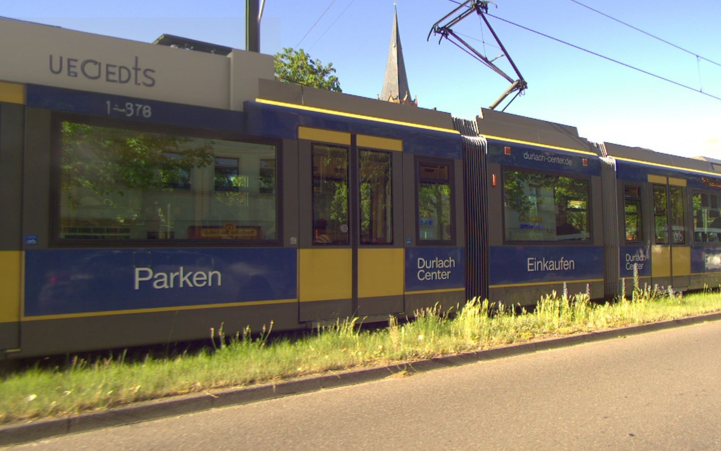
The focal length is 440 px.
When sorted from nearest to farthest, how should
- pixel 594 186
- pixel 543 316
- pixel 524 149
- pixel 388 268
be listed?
pixel 388 268 → pixel 543 316 → pixel 524 149 → pixel 594 186

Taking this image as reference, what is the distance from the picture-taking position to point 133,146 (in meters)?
6.76

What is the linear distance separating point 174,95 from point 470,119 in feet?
14.5

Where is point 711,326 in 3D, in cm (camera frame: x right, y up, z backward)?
(559, -155, -676)

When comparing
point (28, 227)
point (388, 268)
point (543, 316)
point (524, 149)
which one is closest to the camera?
point (28, 227)

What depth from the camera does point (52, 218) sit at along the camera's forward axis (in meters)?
4.47

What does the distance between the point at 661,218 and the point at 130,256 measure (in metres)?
10.5

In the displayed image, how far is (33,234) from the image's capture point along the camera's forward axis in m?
4.35

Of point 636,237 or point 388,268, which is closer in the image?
point 388,268

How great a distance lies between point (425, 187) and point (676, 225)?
697 cm

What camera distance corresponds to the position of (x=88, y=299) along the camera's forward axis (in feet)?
14.9

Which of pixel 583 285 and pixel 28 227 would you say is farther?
pixel 583 285

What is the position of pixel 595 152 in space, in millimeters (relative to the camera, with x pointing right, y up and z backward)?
(4593, 1368, -8469)

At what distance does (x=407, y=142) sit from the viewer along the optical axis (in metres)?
6.34

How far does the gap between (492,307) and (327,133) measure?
3763 millimetres

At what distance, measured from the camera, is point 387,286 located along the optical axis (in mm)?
6110

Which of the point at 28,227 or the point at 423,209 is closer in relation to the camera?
the point at 28,227

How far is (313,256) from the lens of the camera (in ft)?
18.3

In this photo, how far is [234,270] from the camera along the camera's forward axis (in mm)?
5165

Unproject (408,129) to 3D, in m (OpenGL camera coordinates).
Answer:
(0.70, 1.33, -6.41)

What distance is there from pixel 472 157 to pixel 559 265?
8.59ft

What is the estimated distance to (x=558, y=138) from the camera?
8.18m

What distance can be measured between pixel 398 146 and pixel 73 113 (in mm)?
3769
